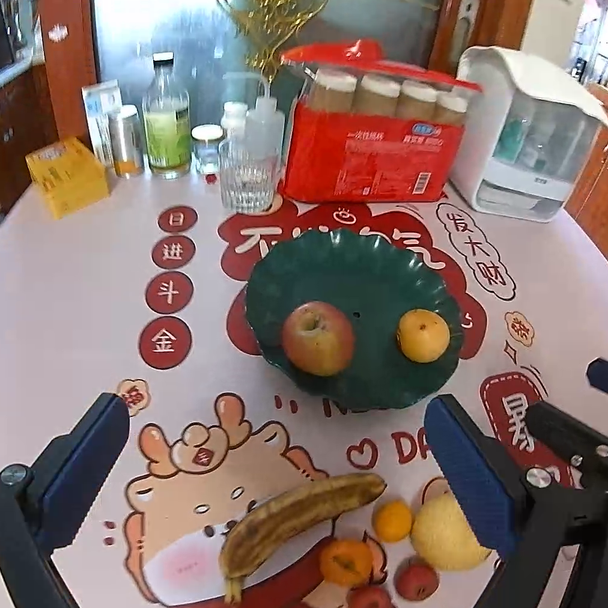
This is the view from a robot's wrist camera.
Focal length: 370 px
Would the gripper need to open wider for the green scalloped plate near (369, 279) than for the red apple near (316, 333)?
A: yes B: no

A

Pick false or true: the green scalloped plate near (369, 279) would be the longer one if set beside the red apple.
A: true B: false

A

